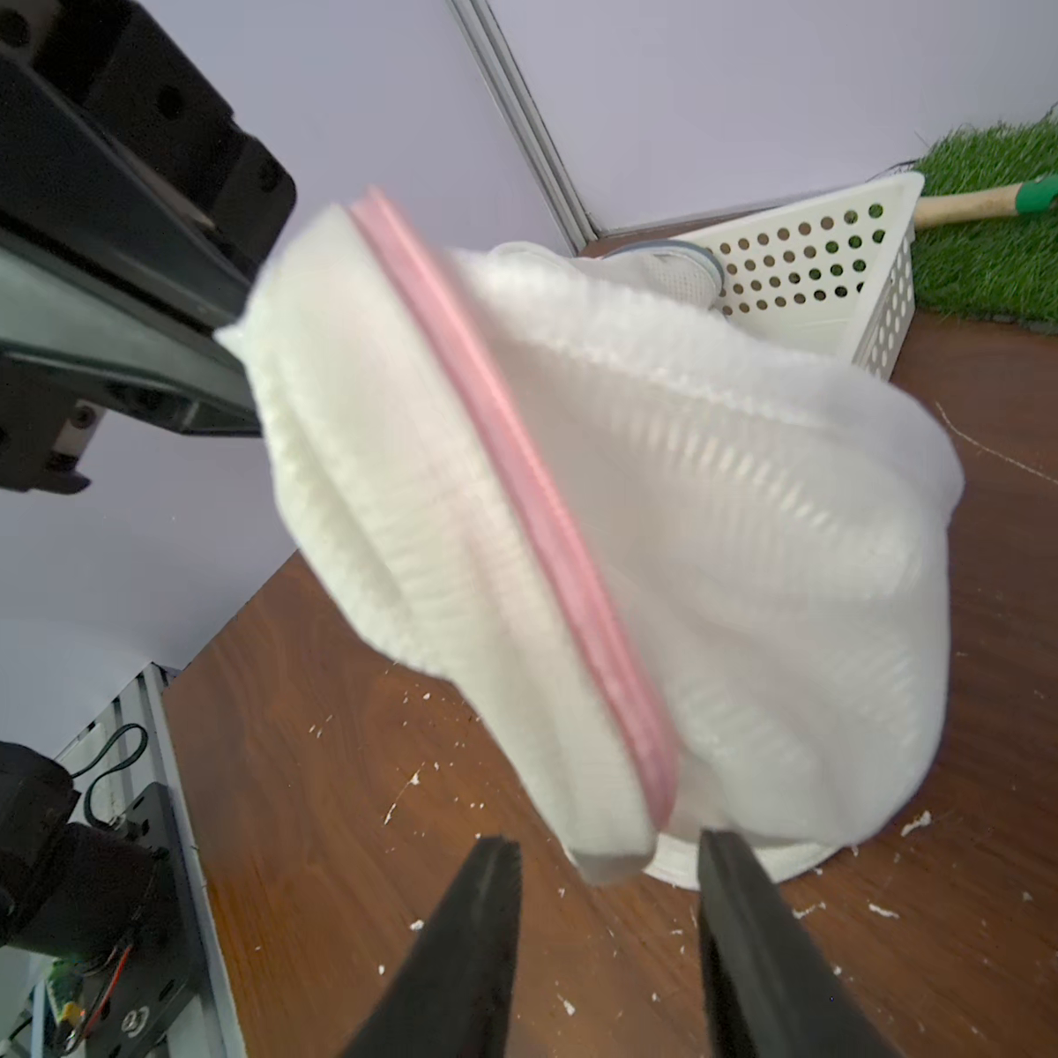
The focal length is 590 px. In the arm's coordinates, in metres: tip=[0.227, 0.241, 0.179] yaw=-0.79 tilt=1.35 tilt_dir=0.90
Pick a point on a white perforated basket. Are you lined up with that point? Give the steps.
White perforated basket: at (815, 258)
Going straight down, the gripper lands: below the image
Offset right in the image ≈ 0.120 m
Offset up in the image ≈ 0.377 m
Image right, in the arm's axes = (cos(yaw), sin(yaw)) = (cos(-0.79), sin(-0.79)) = (0.704, -0.710)
Image up, in the arm's axes = (-sin(yaw), cos(yaw)) = (0.710, 0.704)
Move = offset right × image right + offset up × image up = 0.120 × (0.704, -0.710) + 0.377 × (0.710, 0.704) = (0.352, 0.180) m
New position = tip + move = (0.227, 0.241) + (0.352, 0.180) = (0.579, 0.421) m
Length of the move = √(0.352² + 0.180²) = 0.395 m
Lined up (within 0.02 m)? 0.395 ≥ 0.02, so no
